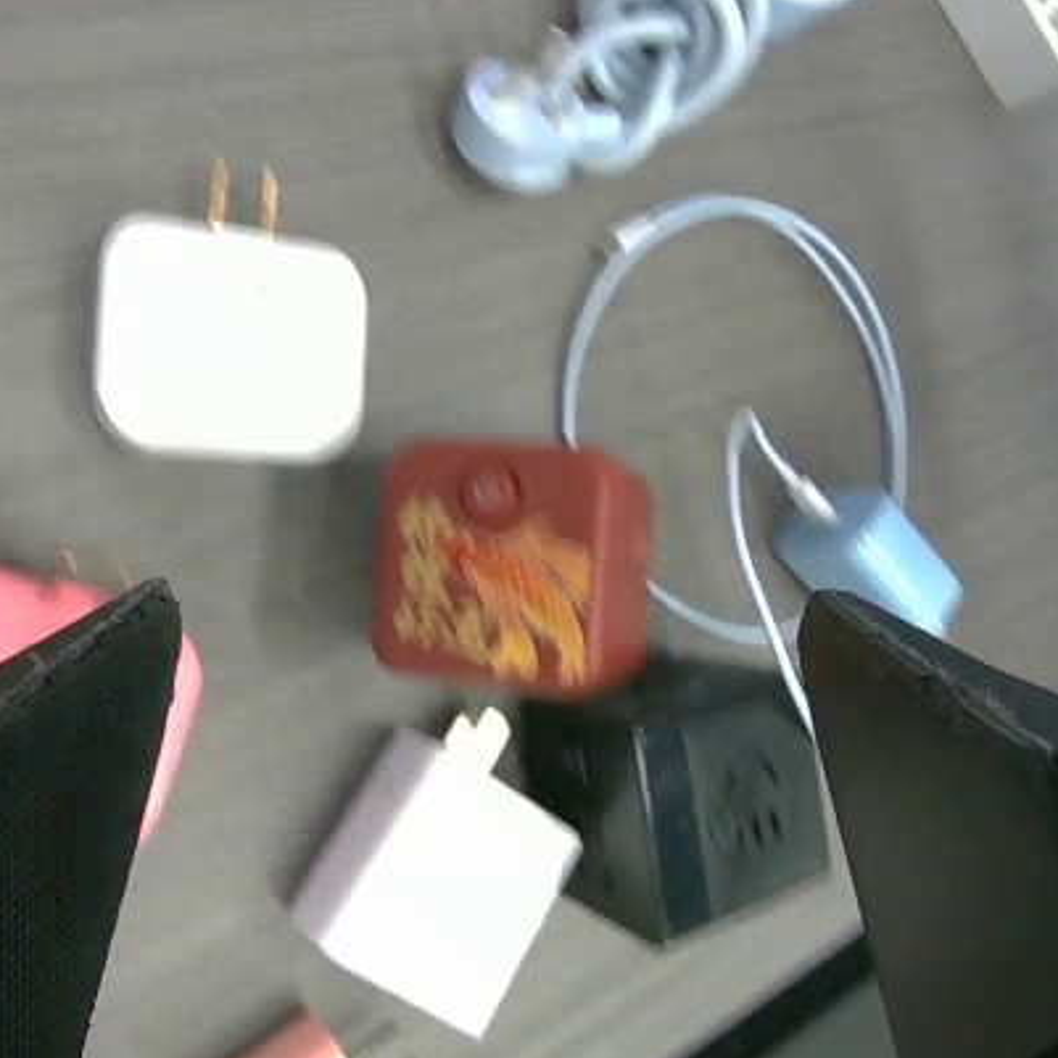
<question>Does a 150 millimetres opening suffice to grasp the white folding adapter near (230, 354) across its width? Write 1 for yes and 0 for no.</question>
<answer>1</answer>
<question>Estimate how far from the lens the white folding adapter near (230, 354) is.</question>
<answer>The depth is 25.3 centimetres.</answer>
